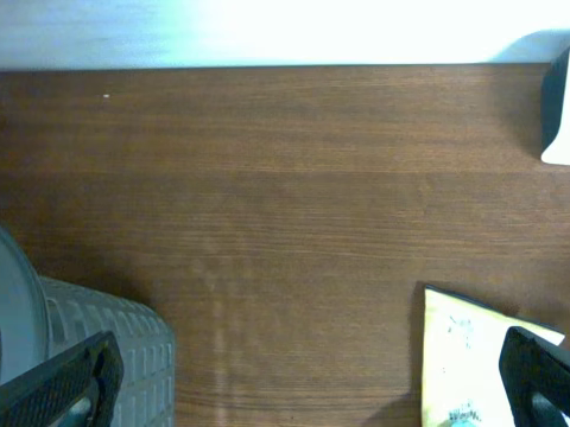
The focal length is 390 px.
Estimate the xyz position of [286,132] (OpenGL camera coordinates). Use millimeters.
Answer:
(3, 103, -490)

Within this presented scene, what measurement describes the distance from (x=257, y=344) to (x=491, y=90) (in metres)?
0.424

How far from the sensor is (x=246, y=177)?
0.481m

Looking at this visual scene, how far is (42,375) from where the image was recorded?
75 mm

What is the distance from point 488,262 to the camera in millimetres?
421

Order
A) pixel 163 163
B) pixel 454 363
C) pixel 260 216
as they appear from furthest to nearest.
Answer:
pixel 163 163, pixel 260 216, pixel 454 363

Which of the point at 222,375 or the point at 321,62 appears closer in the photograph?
the point at 222,375

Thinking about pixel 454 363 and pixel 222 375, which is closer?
pixel 454 363

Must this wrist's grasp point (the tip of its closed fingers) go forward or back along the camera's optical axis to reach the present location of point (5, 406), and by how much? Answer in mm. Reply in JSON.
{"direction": "back", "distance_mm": 29}

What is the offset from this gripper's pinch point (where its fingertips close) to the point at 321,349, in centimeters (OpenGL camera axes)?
(3.4, -11.5, -32.6)

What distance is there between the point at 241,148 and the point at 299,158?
2.95 inches

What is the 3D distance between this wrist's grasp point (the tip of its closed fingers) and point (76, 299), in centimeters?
23.2

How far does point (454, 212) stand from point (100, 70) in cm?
50.4

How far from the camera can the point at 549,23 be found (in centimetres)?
40.9

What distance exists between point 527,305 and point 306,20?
404 mm

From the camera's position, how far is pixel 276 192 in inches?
18.59

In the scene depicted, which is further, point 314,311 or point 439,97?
point 439,97

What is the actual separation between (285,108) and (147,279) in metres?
0.269

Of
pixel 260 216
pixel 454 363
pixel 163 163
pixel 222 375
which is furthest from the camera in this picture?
pixel 163 163

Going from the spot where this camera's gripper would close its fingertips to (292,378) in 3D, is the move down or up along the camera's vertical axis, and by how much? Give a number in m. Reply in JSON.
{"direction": "down", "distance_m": 0.146}

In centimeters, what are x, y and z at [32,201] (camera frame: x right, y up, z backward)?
(-31.7, 1.6, -50.7)

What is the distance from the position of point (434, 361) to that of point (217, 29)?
1.471 ft

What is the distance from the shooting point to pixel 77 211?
1.628 feet

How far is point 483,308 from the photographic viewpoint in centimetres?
40.4

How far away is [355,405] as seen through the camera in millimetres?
403

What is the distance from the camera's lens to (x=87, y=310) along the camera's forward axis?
0.897 feet

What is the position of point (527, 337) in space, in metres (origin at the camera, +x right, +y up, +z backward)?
(0.054, -0.028, -0.081)
